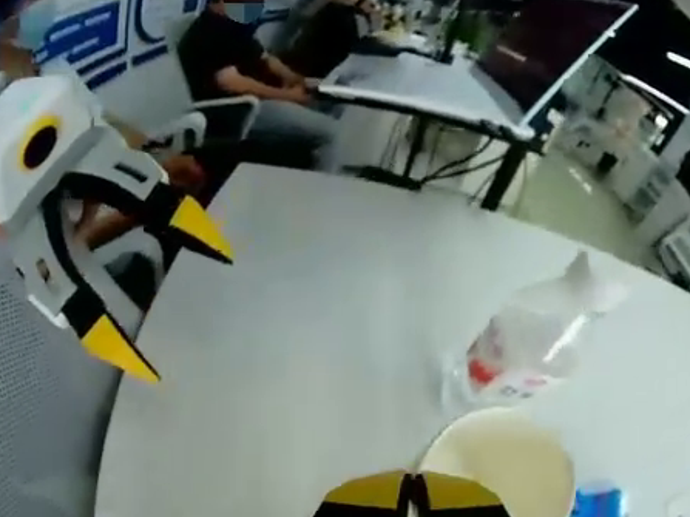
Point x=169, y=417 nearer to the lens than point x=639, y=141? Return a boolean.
true
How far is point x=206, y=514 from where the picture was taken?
0.159 m
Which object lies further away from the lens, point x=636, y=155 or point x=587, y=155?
point x=587, y=155
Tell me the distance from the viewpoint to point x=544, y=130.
0.441 m
